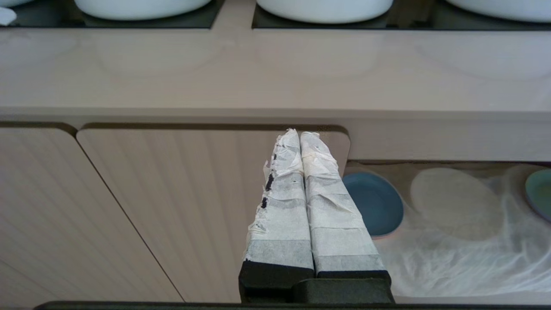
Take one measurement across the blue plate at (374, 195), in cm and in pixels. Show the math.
True span ≈ 17.7 cm
Endpoints: (363, 173), (393, 231)
Apparent span = √((393 − 363)² + (231 − 173)²) = 65 px
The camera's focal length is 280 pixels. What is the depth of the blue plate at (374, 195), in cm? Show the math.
Depth = focal length × true span ÷ apparent span = 280 × 17.7 ÷ 65 = 76.2 cm
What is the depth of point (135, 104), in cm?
37.4
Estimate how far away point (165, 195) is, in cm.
49.0
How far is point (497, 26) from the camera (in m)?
0.564
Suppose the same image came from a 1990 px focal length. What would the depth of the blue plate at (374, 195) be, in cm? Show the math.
Depth = focal length × true span ÷ apparent span = 1990 × 17.7 ÷ 65 = 541.9 cm
